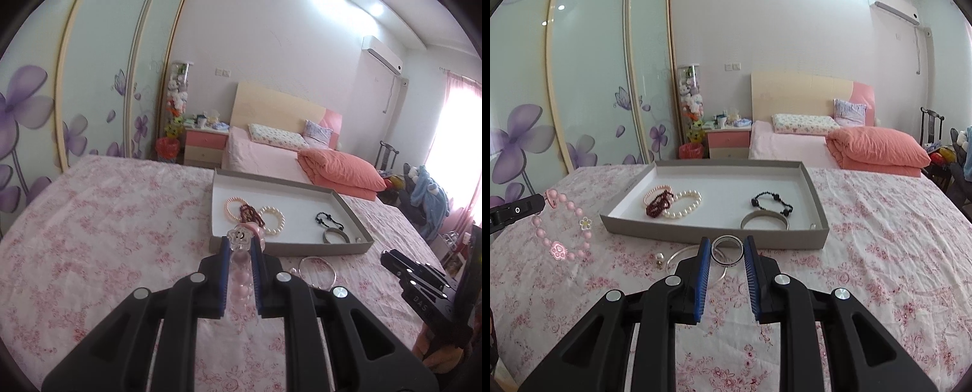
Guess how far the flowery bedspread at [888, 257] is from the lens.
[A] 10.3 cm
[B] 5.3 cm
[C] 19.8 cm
C
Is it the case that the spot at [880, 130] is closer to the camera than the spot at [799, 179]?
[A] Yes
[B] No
B
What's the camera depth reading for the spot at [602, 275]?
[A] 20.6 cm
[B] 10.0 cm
A
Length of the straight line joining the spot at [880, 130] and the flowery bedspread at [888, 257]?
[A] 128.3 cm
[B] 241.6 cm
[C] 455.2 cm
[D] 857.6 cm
A
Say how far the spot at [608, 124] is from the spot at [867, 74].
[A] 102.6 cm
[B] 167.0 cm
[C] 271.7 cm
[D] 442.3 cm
C
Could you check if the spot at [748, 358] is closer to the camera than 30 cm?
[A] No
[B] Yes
B
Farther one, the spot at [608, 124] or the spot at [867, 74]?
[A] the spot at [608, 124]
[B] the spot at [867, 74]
B
